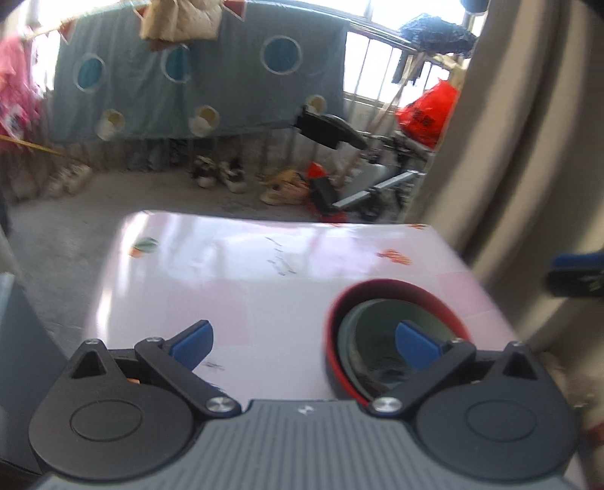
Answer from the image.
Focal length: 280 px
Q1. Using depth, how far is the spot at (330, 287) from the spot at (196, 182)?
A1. about 128.9 centimetres

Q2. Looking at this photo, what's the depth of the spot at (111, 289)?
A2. about 27.8 centimetres

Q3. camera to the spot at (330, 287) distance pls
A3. about 36.2 centimetres

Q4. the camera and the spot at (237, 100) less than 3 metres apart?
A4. yes

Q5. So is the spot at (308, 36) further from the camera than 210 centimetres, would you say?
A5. no

